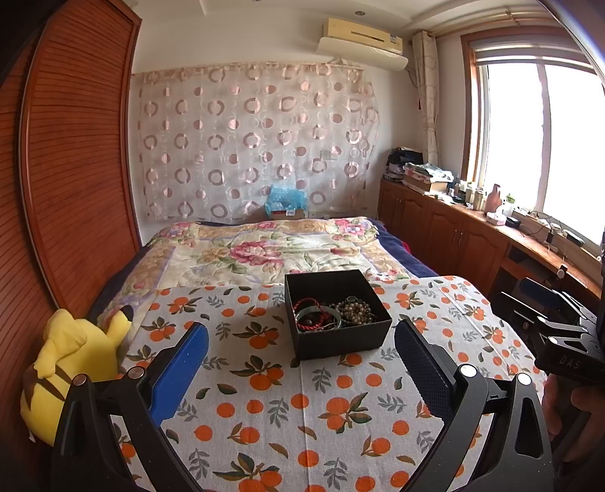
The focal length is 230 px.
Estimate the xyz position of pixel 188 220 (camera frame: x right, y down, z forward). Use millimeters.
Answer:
(-1084, -350, 2028)

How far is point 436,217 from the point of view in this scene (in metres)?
1.533

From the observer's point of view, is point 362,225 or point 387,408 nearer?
point 387,408

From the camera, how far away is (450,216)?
1386 millimetres

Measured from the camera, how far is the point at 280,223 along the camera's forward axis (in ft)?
4.903

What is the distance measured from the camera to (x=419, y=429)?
18.9 cm

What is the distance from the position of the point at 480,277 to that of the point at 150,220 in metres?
2.773

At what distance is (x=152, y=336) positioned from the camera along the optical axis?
0.295m

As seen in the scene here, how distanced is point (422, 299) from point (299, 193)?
1857mm

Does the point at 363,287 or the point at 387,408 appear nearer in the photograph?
the point at 387,408

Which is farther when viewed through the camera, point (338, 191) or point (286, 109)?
point (338, 191)

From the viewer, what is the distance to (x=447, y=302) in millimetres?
395

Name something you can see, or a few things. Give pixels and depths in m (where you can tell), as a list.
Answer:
- wooden wardrobe (76,170)
- orange-print cloth (303,409): 0.226 m
- bed (265,250): 1.208 m

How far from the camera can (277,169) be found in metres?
2.030

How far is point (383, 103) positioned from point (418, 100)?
469mm

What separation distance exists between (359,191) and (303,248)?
128.2 centimetres

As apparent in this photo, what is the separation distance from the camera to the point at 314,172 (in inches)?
82.30

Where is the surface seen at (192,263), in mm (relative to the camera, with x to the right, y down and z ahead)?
(-531, 30, 1043)
